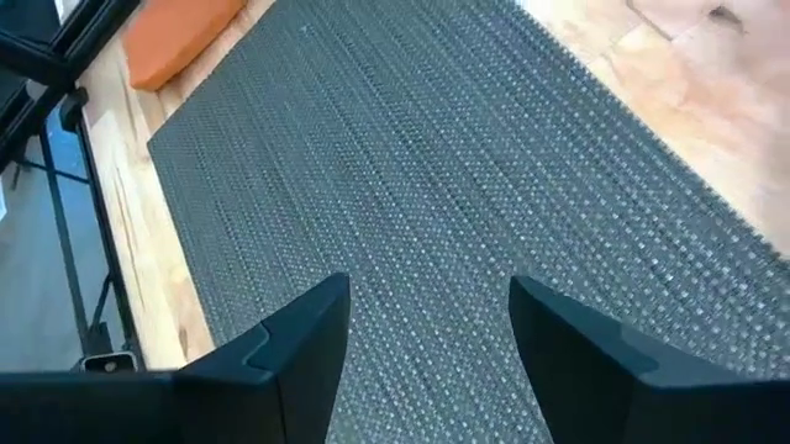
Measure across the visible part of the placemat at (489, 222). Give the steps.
True size ≈ 44.4 cm
Edge pixels: (175, 222), (742, 222)
Apparent size = 742 - 175 = 567 px
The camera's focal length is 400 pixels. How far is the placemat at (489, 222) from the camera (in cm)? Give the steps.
Depth = focal length * true size / apparent size = 400 * 44.4 / 567 = 31.3 cm
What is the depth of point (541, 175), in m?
0.252
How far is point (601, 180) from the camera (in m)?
0.237
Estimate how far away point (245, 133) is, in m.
0.380
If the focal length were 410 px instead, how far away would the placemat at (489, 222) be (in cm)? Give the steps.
Depth = focal length * true size / apparent size = 410 * 44.4 / 567 = 32.1 cm
